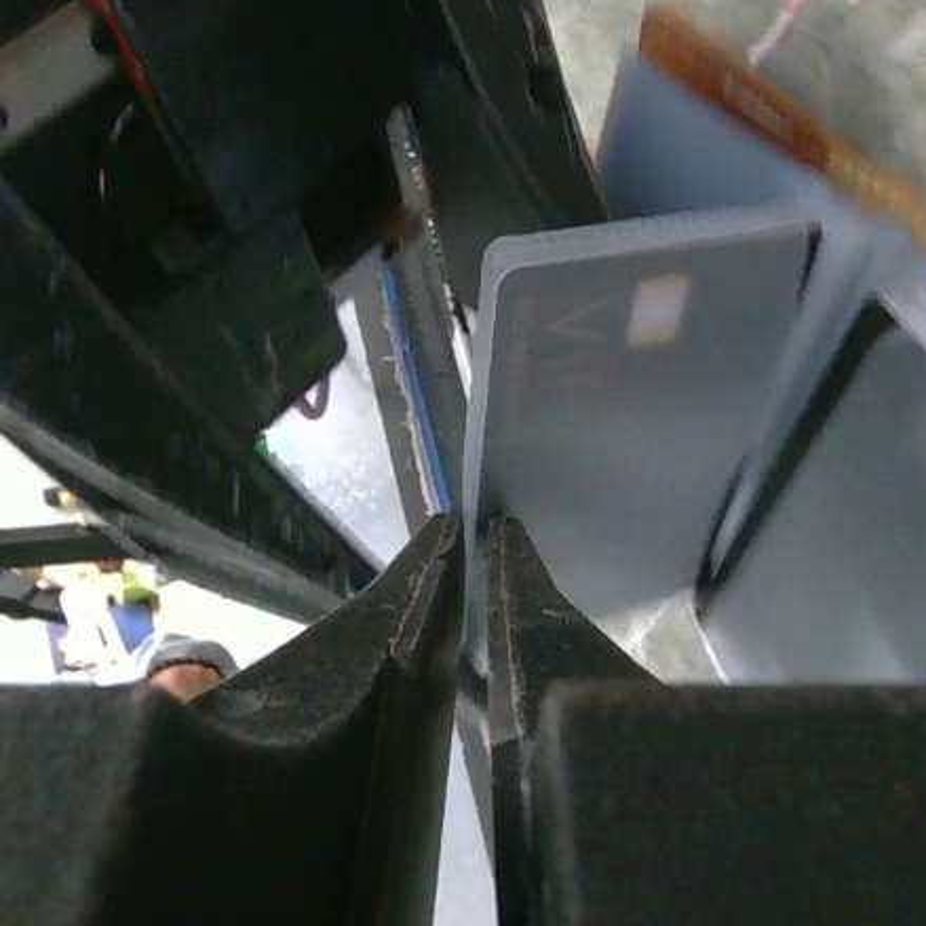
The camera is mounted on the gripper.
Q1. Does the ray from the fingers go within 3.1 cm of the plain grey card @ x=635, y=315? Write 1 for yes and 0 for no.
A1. 0

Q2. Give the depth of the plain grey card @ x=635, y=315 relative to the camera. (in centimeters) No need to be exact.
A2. 13 cm.

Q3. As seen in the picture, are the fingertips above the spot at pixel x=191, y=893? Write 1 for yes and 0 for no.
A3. 1.

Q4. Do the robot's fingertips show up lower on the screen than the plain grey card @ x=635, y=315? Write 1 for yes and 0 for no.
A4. 1.

